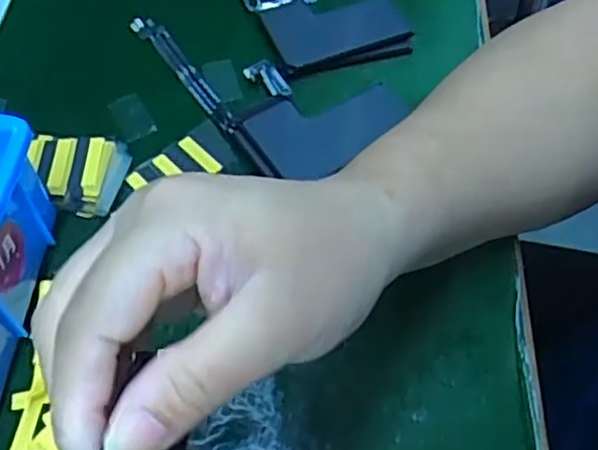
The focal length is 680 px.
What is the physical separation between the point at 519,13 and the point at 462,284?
3.623 feet

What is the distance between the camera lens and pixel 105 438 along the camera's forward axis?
0.569 ft

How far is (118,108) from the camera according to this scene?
0.388 meters

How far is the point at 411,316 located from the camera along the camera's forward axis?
29.9cm

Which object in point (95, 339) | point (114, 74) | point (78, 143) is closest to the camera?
point (95, 339)

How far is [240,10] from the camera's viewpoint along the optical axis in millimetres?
416

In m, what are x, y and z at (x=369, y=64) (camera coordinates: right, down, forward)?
(0.041, -0.093, 0.395)

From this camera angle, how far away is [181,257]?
0.180 metres

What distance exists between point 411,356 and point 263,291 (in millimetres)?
130

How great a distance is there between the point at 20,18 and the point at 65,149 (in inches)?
5.09

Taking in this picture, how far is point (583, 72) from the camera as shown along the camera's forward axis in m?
0.285

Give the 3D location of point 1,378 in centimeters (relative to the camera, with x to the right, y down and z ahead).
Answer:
(-12.7, 6.6, 29.6)

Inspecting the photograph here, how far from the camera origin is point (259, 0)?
1.380 ft

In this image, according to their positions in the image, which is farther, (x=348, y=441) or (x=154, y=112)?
(x=154, y=112)

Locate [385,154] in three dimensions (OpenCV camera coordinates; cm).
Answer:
(3.0, -2.4, 23.2)

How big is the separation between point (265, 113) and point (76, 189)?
0.102 meters

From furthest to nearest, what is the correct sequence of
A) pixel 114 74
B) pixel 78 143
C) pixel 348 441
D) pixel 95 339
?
pixel 114 74 → pixel 78 143 → pixel 348 441 → pixel 95 339

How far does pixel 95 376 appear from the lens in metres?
0.174

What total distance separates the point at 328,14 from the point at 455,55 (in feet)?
0.262

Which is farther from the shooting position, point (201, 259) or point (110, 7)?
point (110, 7)

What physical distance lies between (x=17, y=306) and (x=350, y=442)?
0.165m

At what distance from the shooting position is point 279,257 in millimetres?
182

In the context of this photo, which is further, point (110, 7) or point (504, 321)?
point (110, 7)
